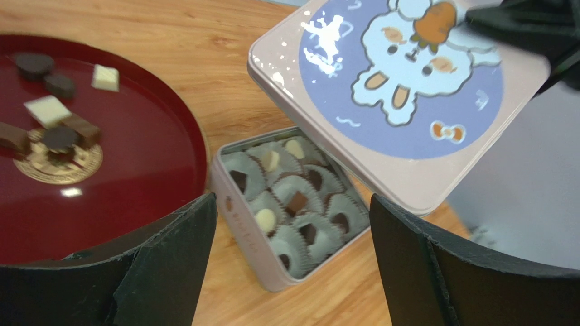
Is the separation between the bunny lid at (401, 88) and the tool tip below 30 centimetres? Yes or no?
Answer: Yes
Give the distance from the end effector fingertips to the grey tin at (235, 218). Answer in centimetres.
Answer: 21.6 centimetres
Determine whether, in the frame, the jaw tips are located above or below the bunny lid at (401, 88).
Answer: Below
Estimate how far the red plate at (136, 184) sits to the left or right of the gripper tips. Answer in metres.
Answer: Left by 0.179 metres
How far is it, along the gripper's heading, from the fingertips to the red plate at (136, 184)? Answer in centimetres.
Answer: 11.4 centimetres
